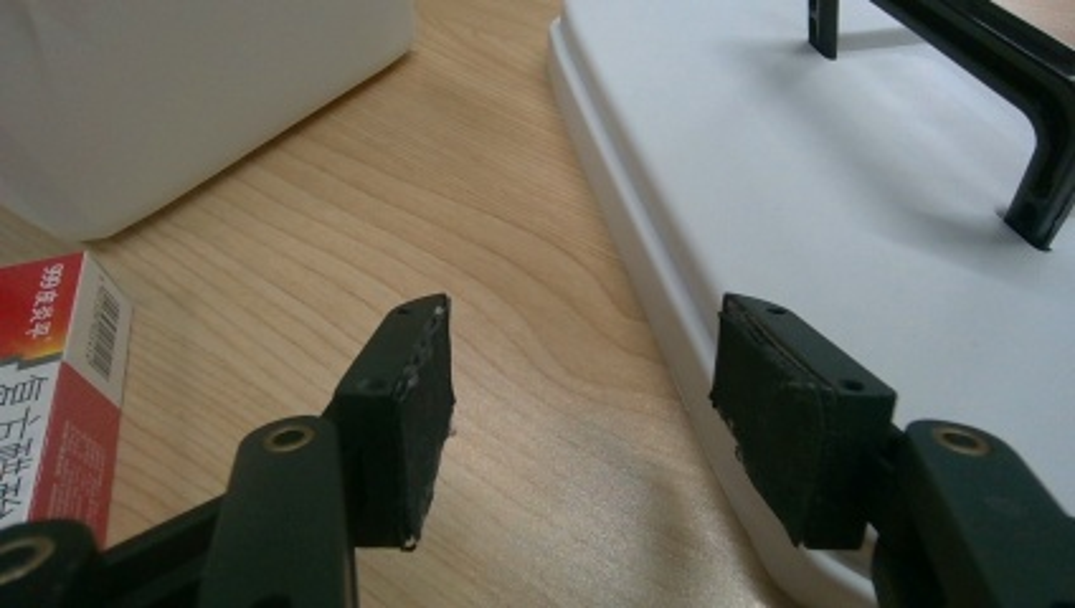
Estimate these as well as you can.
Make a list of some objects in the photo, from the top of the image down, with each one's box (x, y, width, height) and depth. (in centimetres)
white plastic container: [0, 0, 413, 241], 14.8 cm
white plastic container: [550, 0, 525, 608], 14.5 cm
red and white box: [0, 253, 132, 292], 12.3 cm

